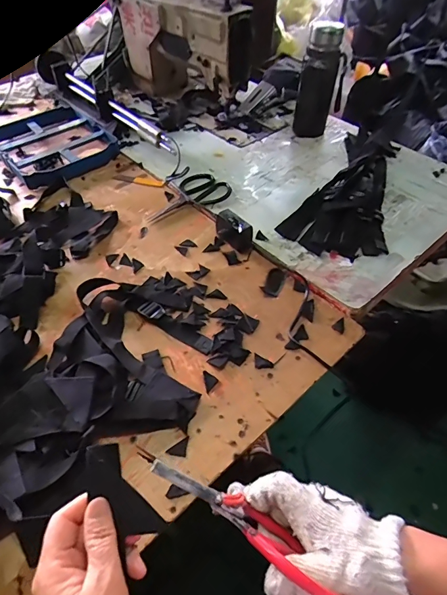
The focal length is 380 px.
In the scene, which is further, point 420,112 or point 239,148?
point 420,112

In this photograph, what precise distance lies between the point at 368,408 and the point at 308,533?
962mm

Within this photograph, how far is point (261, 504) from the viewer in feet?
1.123

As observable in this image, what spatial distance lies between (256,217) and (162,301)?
0.249m

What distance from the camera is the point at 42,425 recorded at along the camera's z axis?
17.62 inches

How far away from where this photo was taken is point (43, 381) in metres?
0.480

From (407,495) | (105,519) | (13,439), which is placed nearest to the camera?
(105,519)

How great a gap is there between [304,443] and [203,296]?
767 mm

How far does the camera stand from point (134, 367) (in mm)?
517

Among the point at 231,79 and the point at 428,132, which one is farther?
the point at 428,132

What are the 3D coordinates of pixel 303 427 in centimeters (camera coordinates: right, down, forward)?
(24.7, 40.2, 119.0)

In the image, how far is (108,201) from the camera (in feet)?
2.439

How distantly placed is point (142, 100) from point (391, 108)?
97.5 cm

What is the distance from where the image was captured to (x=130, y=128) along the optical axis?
0.874 m

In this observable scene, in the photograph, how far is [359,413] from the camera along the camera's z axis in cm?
118.9

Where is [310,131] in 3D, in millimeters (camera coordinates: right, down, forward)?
(195, -371, 860)

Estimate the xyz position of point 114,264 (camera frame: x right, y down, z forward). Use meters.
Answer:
(-0.182, -0.055, 0.645)

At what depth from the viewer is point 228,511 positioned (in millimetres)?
311

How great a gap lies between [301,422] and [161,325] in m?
0.794

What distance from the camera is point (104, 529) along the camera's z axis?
28.1 cm

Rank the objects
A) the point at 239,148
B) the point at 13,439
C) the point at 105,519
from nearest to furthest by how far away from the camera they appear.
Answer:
the point at 105,519
the point at 13,439
the point at 239,148

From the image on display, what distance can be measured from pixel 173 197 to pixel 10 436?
497 millimetres

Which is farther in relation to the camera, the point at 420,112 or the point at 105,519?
the point at 420,112
